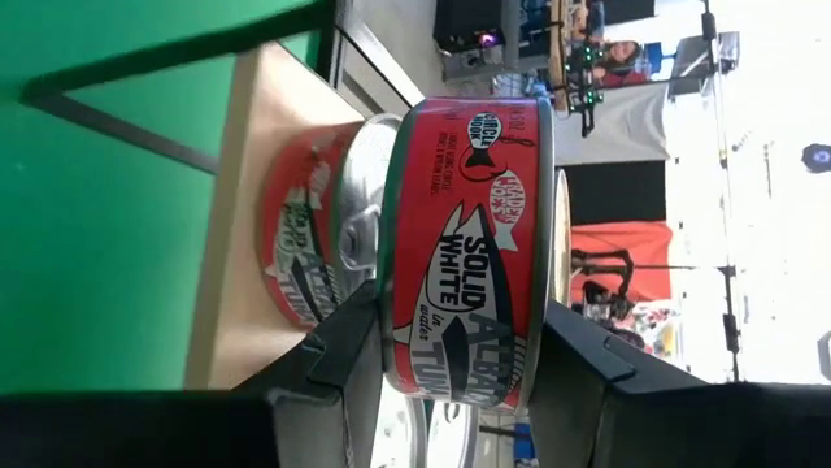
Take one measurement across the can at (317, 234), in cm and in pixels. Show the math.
Physical size ~ 7.1 cm
Opposite edges: (302, 326), (337, 124)
Size in the image = sqrt((337 - 302)**2 + (326 - 124)**2) = 205 px
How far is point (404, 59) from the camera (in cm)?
254.1
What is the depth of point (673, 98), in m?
4.039
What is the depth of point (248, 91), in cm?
14.0
